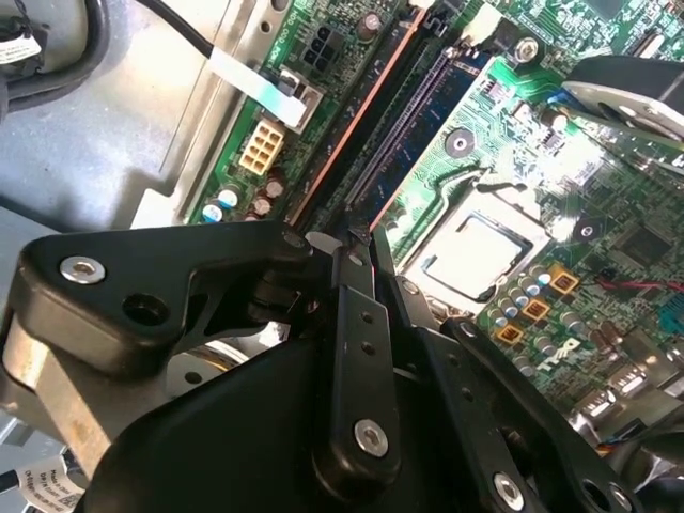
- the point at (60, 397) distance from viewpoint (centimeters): 6
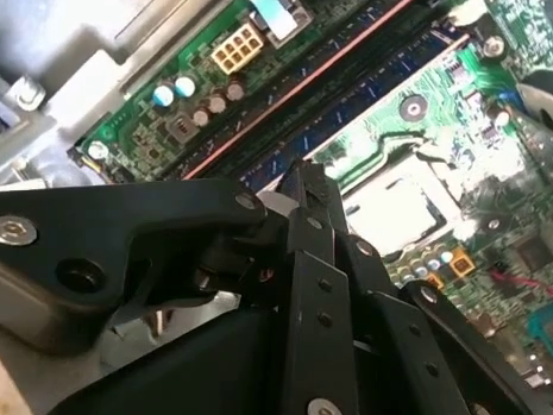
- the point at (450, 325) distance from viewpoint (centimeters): 10
